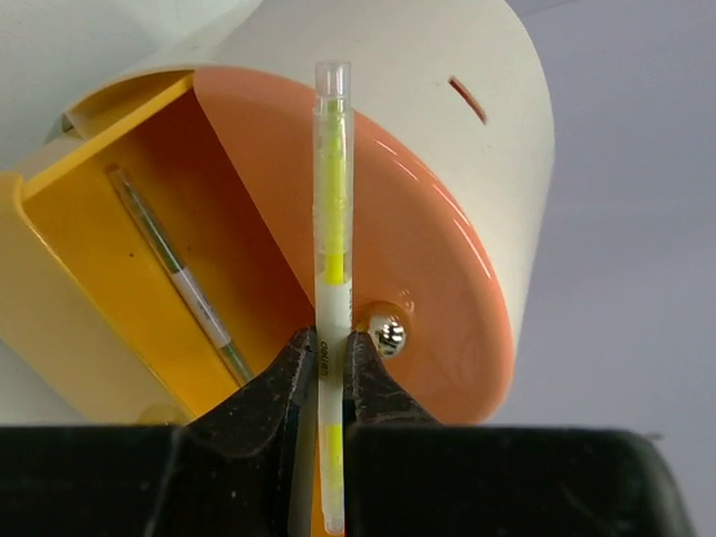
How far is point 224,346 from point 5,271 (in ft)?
0.439

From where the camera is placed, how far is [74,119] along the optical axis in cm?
20.9

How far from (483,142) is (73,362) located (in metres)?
0.171

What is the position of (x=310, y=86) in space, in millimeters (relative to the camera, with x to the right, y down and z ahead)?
(-15, -57, 160)

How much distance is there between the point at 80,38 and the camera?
0.317 meters

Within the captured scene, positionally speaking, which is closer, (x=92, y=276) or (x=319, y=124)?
(x=319, y=124)

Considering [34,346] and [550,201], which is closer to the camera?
[34,346]

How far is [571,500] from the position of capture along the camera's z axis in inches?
1.22

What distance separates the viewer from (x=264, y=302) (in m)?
0.303

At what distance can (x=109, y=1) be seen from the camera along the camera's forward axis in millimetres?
335

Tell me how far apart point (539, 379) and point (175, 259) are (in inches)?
18.37

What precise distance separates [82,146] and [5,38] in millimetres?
207

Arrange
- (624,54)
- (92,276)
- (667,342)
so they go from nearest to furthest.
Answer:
(92,276) → (667,342) → (624,54)

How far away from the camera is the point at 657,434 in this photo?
518mm

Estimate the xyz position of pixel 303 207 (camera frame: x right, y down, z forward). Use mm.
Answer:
(-19, -22, 182)

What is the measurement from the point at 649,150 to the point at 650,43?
117mm

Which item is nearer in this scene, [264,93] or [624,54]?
[264,93]

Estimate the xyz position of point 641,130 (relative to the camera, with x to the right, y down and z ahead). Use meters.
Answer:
(0.304, -0.149, 0.548)

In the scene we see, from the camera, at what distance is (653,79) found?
54.6 cm

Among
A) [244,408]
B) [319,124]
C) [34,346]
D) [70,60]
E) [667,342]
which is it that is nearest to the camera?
[244,408]

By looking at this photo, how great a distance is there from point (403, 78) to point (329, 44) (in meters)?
0.029

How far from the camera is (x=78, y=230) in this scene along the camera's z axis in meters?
0.212

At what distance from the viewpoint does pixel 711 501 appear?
490mm
